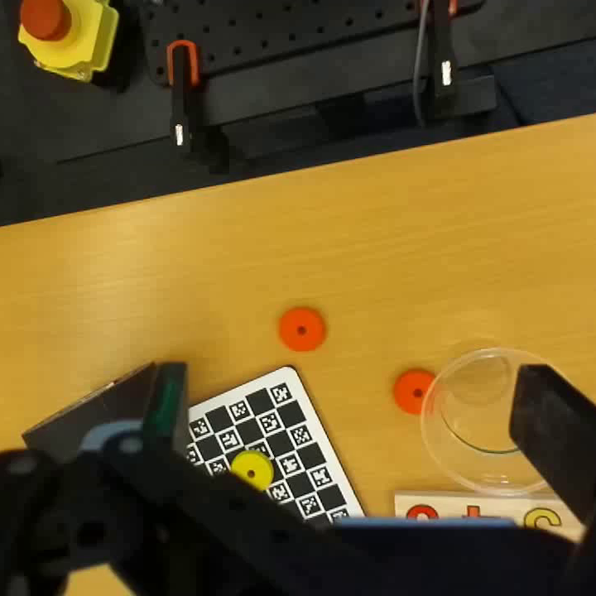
Can you estimate how wide the orange circle near (300, 321) actually is? (Unit: centimeters)
3.8 centimeters

I need the actual distance from the checkered board near (259, 416) to the yellow circle near (252, 464), not the on-screen one. (Unit: centimeters)
4.2 centimeters

Where along the depth axis is the checkered board near (259, 416), counting from the camera? (Unit: centimeters)
52.3 centimeters

